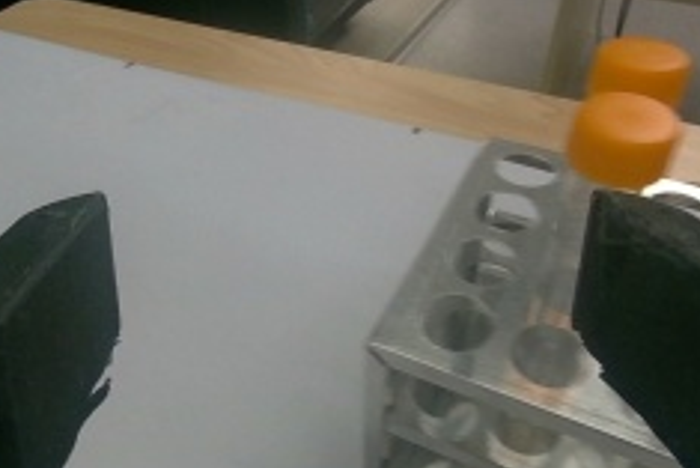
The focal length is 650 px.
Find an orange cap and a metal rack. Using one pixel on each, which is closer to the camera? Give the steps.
Orange cap: at (627, 126), depth ≈ 13.1 cm
Metal rack: at (504, 433), depth ≈ 16.3 cm
Compare the depths: 13.1 < 16.3
Answer: orange cap
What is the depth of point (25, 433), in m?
0.07
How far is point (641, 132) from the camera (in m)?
0.13
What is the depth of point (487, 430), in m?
0.16
